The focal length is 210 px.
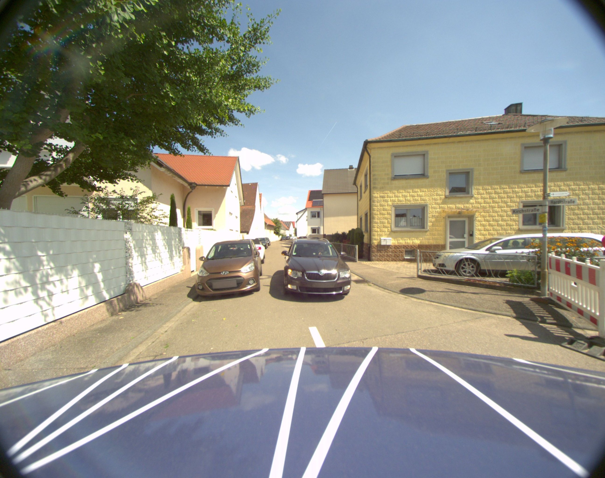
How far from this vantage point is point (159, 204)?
37.7 feet

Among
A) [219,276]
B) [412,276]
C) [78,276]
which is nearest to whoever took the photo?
[78,276]

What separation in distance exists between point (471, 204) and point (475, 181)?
4.06 feet

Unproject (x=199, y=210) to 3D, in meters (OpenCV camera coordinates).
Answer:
(-7.20, -2.14, 14.69)

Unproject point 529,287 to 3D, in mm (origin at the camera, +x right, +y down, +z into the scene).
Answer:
(5946, 1206, 5581)

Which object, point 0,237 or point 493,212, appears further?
point 493,212

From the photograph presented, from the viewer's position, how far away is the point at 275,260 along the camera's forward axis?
14.6 metres

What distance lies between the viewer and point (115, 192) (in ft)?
33.8

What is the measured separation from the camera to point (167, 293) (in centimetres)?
646

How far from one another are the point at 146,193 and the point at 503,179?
17993 mm

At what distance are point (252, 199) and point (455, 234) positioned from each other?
2883 centimetres

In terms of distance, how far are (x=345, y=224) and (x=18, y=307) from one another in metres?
24.0

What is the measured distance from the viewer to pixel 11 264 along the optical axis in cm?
275

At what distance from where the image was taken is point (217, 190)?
14.8 metres

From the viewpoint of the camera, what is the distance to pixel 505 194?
10836 millimetres

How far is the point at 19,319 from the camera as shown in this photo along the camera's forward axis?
283 centimetres

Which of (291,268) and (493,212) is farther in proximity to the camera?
(493,212)

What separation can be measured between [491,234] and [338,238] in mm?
11530

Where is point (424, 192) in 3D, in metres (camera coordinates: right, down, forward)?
(6.54, -2.62, 11.46)

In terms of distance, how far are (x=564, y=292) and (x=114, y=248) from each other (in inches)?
358

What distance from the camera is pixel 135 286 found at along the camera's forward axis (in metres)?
5.27

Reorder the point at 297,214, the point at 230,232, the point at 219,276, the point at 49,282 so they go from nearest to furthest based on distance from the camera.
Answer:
the point at 49,282 < the point at 219,276 < the point at 230,232 < the point at 297,214

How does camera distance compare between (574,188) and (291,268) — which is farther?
(574,188)
